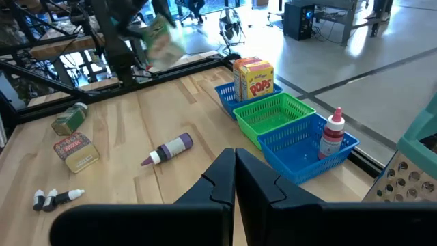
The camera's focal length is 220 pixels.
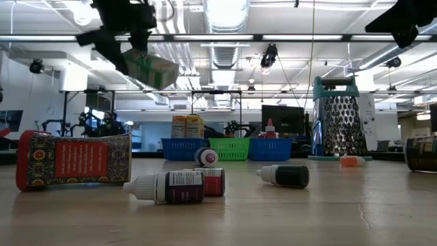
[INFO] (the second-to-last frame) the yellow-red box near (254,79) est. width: 80 millimeters.
